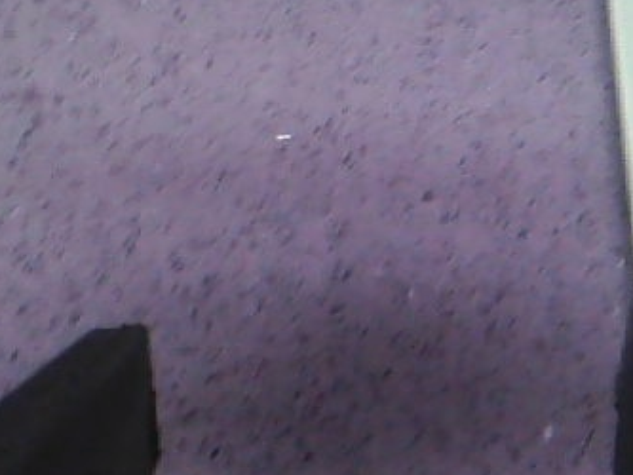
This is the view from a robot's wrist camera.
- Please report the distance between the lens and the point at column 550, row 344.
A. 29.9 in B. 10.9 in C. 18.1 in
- B
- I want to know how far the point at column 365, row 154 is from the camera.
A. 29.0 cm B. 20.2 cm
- A
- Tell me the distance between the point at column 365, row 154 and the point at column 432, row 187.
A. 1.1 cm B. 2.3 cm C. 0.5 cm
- B
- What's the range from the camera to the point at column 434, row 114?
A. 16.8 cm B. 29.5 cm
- B
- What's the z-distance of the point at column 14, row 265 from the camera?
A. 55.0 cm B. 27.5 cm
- B
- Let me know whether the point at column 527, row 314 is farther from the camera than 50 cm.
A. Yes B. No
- B
